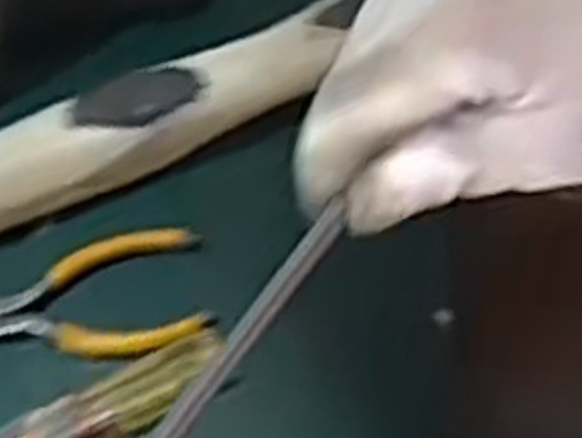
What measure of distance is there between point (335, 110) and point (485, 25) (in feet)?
0.147

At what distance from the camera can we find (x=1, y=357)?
49.8 cm

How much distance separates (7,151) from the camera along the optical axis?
513 mm

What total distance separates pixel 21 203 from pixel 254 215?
0.087 m

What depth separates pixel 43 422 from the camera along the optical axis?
1.535 ft

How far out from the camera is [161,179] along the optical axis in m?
0.531

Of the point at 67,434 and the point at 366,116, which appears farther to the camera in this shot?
the point at 67,434

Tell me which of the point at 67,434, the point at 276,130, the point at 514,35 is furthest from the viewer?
the point at 276,130

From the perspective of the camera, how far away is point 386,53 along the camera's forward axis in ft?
1.153

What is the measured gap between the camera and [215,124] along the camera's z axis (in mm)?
526

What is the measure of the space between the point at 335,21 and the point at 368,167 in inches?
7.34

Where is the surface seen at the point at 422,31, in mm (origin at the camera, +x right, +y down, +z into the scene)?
(34, -48, 348)

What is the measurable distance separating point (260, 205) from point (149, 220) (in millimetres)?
43

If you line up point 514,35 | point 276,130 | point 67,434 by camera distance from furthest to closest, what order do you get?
point 276,130
point 67,434
point 514,35

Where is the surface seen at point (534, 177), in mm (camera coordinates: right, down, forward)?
(66, -11, 366)

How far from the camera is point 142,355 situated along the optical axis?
0.494 m

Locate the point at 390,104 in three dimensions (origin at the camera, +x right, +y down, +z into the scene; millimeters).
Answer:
(26, -30, 350)

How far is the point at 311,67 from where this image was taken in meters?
0.527

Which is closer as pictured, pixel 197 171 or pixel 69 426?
pixel 69 426

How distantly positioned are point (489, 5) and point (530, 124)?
3.4cm

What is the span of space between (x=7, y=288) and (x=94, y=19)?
0.405ft

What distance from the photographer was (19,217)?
1.704 ft

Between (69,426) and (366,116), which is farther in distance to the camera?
(69,426)
